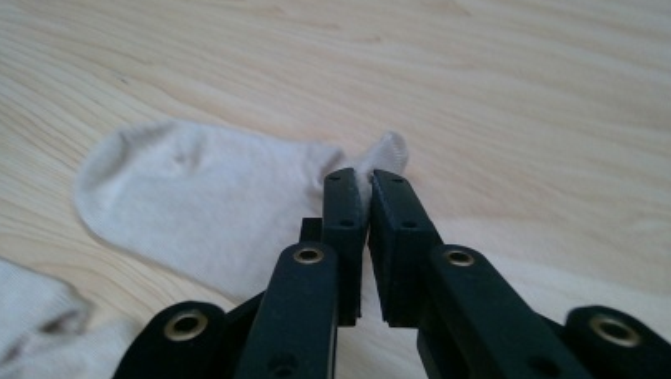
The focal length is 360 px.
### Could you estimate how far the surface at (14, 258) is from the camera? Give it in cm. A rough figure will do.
The surface at (14, 258) is at a depth of 15 cm.

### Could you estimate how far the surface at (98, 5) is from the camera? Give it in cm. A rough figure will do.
The surface at (98, 5) is at a depth of 27 cm.

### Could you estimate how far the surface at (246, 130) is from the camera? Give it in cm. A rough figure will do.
The surface at (246, 130) is at a depth of 20 cm.

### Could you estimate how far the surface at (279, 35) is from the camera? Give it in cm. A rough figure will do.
The surface at (279, 35) is at a depth of 25 cm.

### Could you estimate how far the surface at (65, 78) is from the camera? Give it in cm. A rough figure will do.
The surface at (65, 78) is at a depth of 22 cm.

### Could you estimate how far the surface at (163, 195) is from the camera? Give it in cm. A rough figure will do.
The surface at (163, 195) is at a depth of 17 cm.

